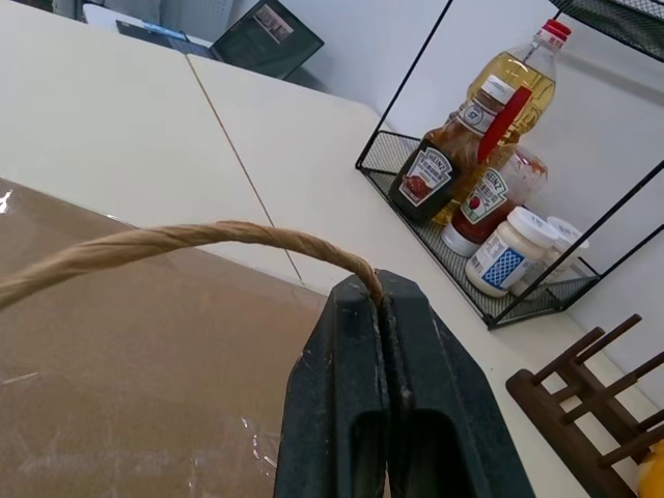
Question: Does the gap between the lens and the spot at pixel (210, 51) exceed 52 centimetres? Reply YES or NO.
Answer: YES.

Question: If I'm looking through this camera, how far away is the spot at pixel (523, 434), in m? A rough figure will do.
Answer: Approximately 0.34 metres.

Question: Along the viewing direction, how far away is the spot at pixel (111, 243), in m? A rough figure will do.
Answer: Approximately 0.06 metres.

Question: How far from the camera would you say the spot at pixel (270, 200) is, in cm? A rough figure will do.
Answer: Approximately 42 centimetres.

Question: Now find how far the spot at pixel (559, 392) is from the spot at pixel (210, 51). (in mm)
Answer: Approximately 1139 millimetres.

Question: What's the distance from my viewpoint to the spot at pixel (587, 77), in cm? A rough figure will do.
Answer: Approximately 52 centimetres.

